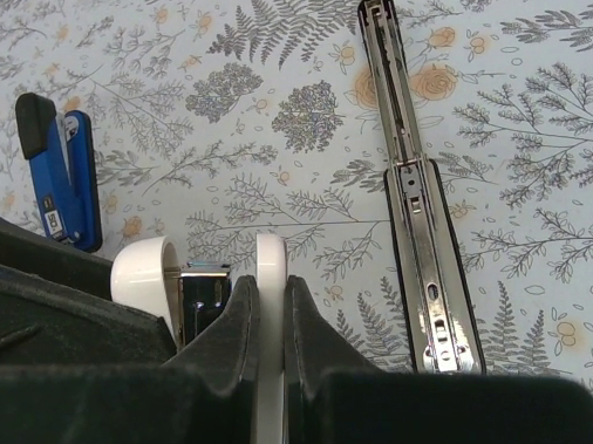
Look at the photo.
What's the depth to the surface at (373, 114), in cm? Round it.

It's 35 cm away.

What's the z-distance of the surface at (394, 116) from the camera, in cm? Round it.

The camera is 31 cm from the surface at (394, 116).

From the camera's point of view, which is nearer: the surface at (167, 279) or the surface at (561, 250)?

It looks like the surface at (167, 279) is nearer.

